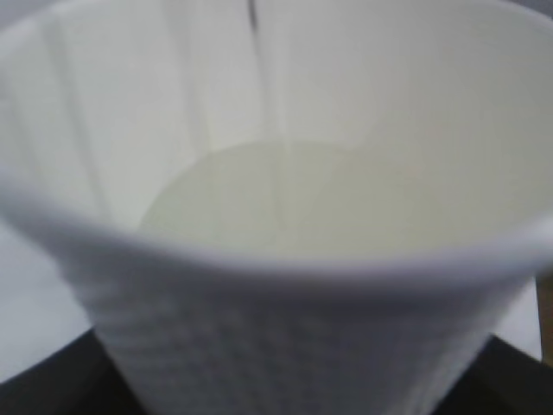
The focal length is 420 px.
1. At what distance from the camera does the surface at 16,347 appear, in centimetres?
Its depth is about 27.9cm.
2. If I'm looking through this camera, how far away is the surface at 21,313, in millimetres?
The depth is 301mm.
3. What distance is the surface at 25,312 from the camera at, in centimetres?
Looks like 30.2cm.
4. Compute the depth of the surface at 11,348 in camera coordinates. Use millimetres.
The camera is 278mm from the surface at 11,348.
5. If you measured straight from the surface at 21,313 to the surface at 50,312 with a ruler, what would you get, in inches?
It's about 0.8in.
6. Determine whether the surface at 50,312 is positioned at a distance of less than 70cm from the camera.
Yes
